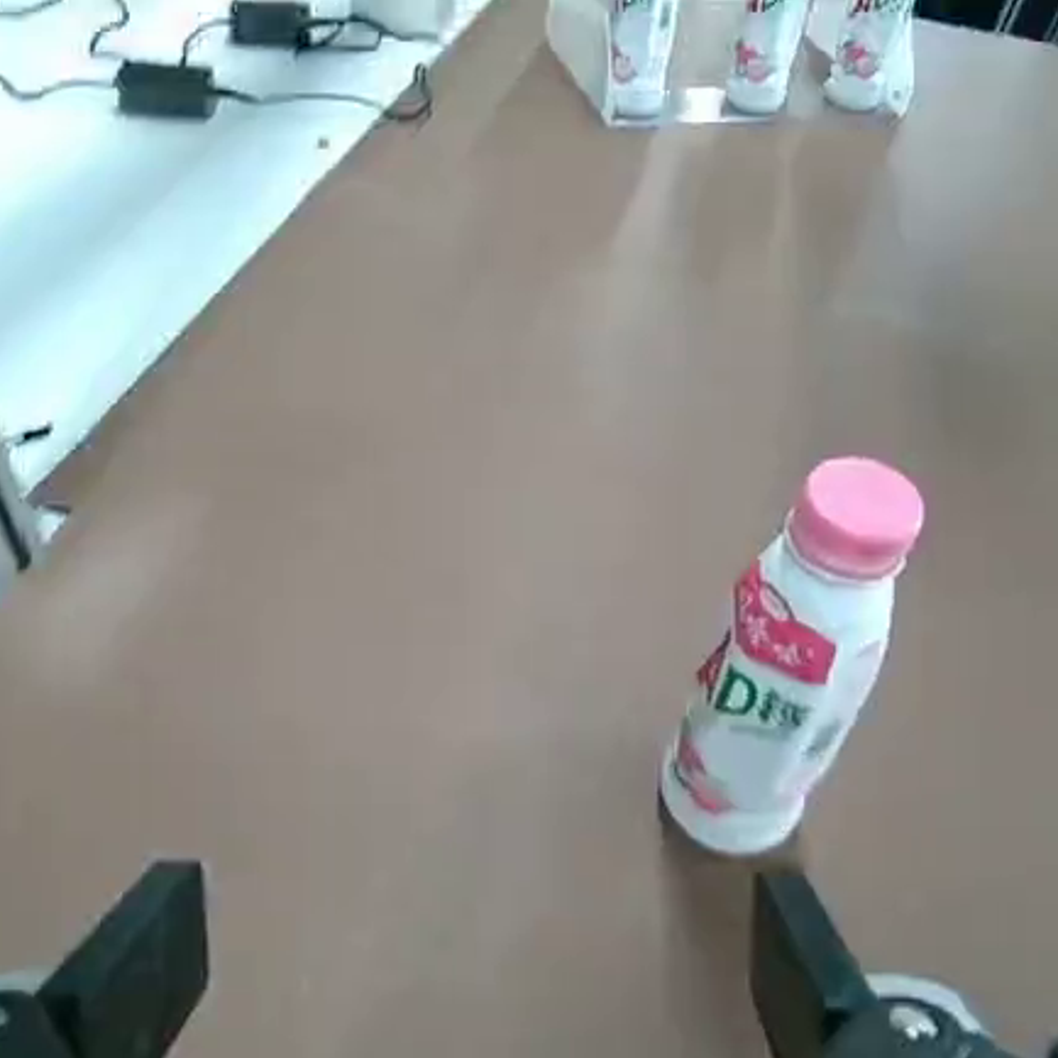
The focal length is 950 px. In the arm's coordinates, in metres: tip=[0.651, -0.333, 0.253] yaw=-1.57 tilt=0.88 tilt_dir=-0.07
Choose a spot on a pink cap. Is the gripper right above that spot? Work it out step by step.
Pink cap: pixel (861, 511)
Where the gripper would land: below the image
Offset right in the image ≈ 0.115 m
Offset up in the image ≈ 0.154 m
Image right, in the arm's axes = (cos(yaw), sin(yaw)) = (cos(-1.57), sin(-1.57)) = (0.001, -1.000)
Image up, in the arm's axes = (-sin(yaw), cos(yaw)) = (1.000, 0.001)
Move = offset right × image right + offset up × image up = 0.115 × (0.001, -1.000) + 0.154 × (1.000, 0.001) = (0.154, -0.115) m
Goal = tip + move = (0.651, -0.333) + (0.154, -0.115) = (0.805, -0.448) m
Distance to move = √(0.154² + (-0.115)²) = 0.192 m
Lined up (within 0.02 m)? 0.192 ≥ 0.02, so no
